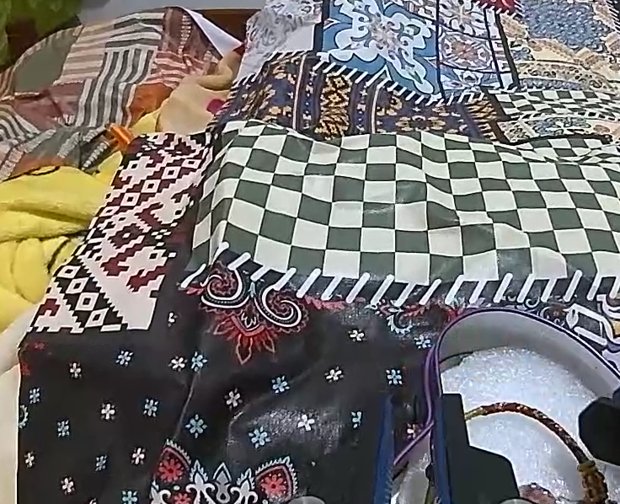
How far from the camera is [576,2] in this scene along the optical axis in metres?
0.58

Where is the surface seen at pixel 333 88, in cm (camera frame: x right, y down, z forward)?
(1.6, -14.2, 44.0)

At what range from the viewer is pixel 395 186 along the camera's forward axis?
0.795 feet

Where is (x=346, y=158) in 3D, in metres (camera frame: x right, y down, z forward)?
(0.018, -0.048, 0.262)

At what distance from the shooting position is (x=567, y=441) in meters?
0.14

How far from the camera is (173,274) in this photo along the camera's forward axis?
217 millimetres

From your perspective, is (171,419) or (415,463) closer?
(415,463)

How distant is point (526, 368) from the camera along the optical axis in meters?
0.17

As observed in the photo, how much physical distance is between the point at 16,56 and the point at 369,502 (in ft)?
3.85

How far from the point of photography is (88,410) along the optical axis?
182mm

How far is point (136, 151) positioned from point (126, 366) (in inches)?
6.39

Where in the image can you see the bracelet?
(527,412)

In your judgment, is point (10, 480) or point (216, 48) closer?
point (10, 480)

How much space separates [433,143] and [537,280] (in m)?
0.11

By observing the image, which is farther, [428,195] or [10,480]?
[428,195]

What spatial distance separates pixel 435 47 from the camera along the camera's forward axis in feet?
1.67

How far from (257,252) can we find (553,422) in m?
0.13

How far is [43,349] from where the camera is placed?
0.20 m
